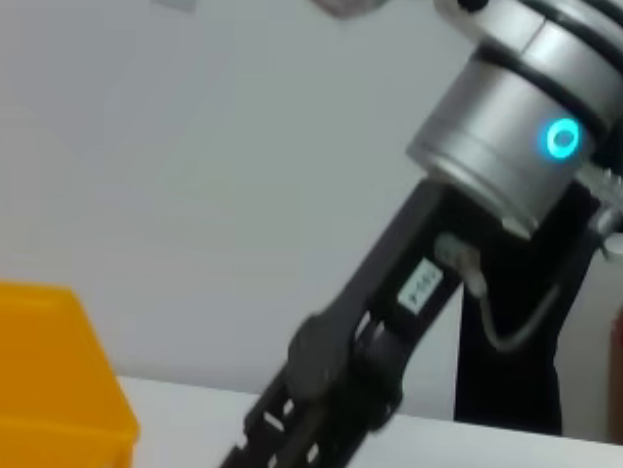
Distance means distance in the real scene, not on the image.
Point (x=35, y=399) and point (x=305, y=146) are 32.7 centimeters apart.
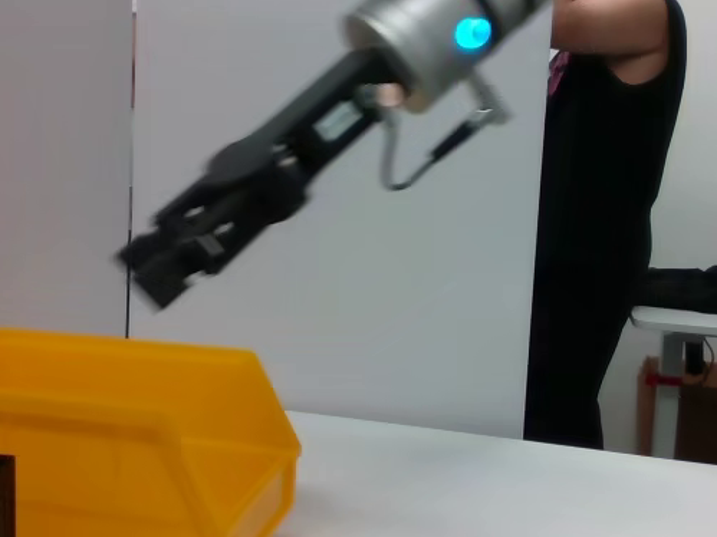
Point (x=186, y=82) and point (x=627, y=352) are 209.9 centimeters apart.
